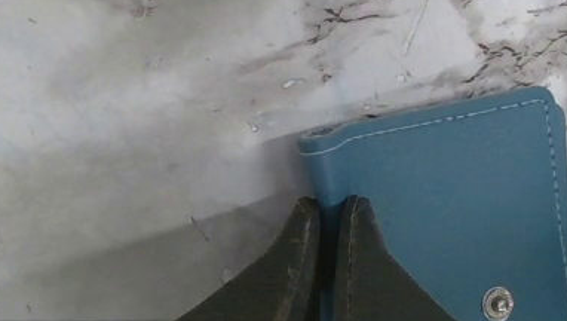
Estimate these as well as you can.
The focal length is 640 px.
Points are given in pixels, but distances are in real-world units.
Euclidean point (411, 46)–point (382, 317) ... 4 inches.
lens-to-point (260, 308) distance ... 3 inches.
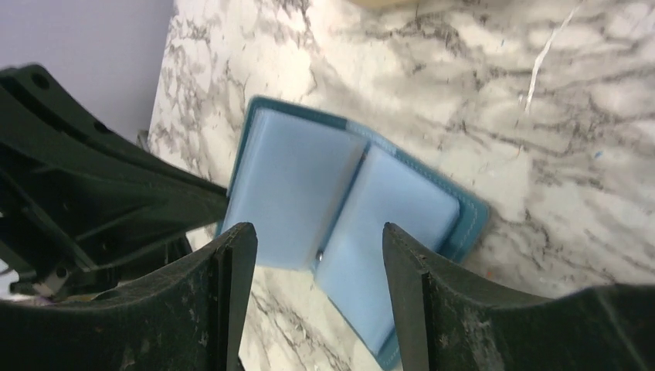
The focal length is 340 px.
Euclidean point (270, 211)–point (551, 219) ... 5 inches.
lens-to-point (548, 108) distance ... 5 inches.
